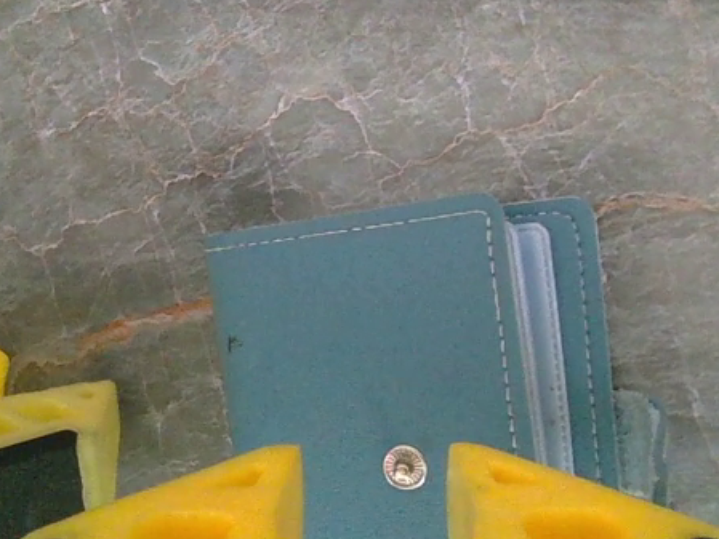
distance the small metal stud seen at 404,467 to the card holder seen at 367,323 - 3.0 centimetres
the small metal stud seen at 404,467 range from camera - 12.7 centimetres
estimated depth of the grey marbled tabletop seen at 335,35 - 14.1 centimetres
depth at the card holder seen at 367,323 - 12.7 centimetres
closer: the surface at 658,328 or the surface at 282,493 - The surface at 282,493
